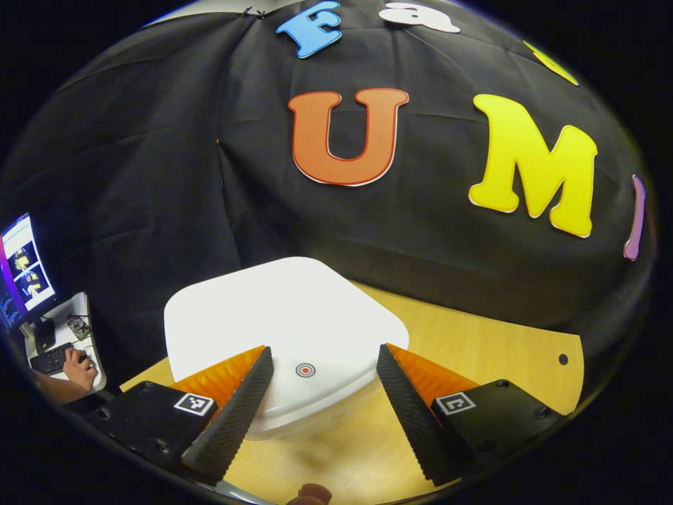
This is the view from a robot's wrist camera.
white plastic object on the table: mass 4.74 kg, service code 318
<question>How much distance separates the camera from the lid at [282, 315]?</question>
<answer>19cm</answer>
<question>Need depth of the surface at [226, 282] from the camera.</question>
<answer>23cm</answer>
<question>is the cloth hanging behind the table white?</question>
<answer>no, the cloth is black.</answer>
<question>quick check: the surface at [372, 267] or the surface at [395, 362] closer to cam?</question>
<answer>The surface at [395, 362]</answer>
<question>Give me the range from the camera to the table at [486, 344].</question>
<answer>42cm</answer>
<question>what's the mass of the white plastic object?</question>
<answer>its mass is listed as 4.74 kg.</answer>
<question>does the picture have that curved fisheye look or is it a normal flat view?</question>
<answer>it has a strong fisheye look, with a curved view and black corners.</answer>
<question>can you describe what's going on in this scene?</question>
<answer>a gripper with two fingers is reaching toward a white rounded plastic object on a wooden table. behind it hangs a black cloth with big colorful letters on it, and off to the left someone's hand rests on a mouse by a monitor and keyboard.</answer>
